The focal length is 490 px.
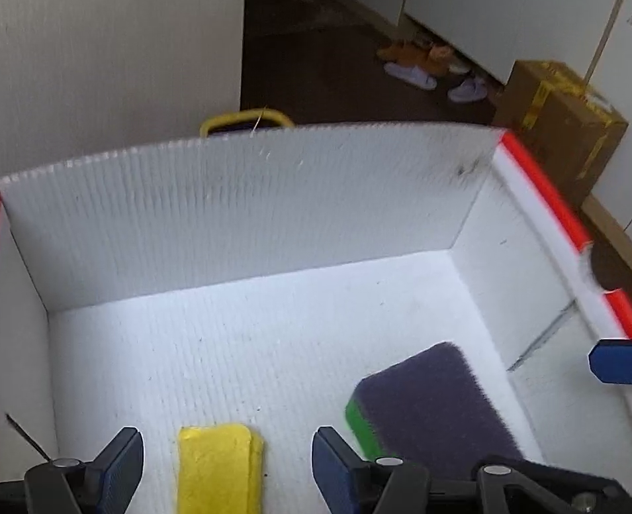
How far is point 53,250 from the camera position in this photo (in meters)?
0.231

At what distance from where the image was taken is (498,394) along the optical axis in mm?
291

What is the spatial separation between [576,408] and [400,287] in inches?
5.57

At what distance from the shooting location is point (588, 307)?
0.225 metres

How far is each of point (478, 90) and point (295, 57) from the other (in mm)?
812

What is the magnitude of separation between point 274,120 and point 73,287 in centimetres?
100.2

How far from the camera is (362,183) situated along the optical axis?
276mm

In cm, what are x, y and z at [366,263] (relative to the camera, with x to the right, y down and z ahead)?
(3.4, 0.4, 33.3)

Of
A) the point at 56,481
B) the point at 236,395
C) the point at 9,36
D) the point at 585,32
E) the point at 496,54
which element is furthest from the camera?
the point at 496,54

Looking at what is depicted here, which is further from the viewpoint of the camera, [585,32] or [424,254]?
[585,32]

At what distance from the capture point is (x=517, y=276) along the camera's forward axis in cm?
28.0

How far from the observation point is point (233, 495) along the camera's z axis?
209 mm

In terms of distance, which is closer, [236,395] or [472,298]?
[236,395]

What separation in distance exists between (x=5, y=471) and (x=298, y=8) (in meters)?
2.634

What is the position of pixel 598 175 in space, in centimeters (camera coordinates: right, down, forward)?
(102.4, -31.5, 156.7)

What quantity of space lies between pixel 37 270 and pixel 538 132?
157.6cm

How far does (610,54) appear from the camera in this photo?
4.494 feet

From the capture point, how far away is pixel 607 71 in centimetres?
140.5

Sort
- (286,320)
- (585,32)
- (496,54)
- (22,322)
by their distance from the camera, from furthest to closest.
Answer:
(496,54) → (585,32) → (286,320) → (22,322)

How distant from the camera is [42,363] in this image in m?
0.230

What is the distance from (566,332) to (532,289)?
0.115 ft

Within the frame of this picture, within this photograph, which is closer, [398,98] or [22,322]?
[22,322]

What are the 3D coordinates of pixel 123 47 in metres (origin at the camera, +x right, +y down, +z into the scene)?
(-0.382, -0.454, 0.927)
